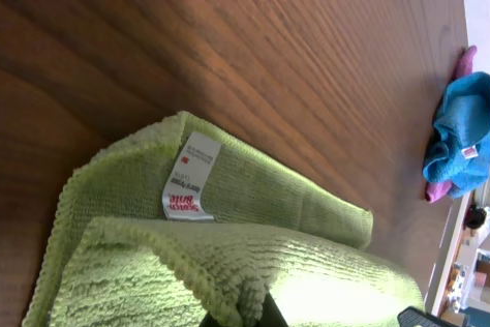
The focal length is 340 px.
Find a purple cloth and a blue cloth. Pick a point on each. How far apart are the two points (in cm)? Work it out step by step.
Purple cloth: at (436, 187), depth ≈ 53.4 cm
Blue cloth: at (470, 105), depth ≈ 48.6 cm
Difference across the image ≈ 12.3 cm
Depth difference = 53.4 - 48.6 = 4.8 cm
Distance = √(difference across the image² + depth difference²) = √(12.3² + 4.8²) = 13.2 cm
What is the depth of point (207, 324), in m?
0.072
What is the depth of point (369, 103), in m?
0.293
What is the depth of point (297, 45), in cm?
19.0
